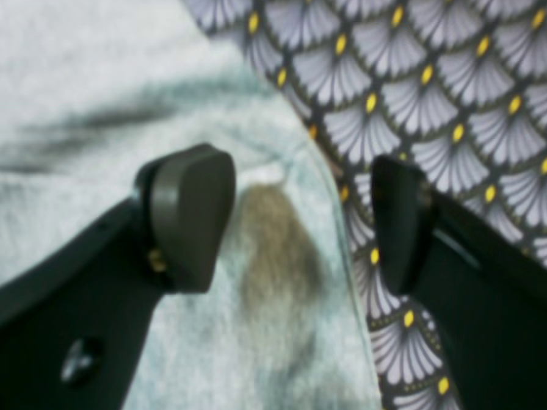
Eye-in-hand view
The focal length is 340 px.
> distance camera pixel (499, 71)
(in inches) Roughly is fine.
5 inches.
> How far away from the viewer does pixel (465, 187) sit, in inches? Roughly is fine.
5 inches.
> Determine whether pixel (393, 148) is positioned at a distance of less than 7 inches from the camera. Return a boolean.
True
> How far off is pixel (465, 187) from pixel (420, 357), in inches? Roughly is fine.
3 inches.
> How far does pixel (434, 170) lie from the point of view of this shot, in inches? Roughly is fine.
5 inches.
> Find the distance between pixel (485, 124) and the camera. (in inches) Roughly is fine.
5 inches.
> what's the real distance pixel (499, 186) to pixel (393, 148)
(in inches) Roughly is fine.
2 inches.
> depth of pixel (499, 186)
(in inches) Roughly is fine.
5 inches.
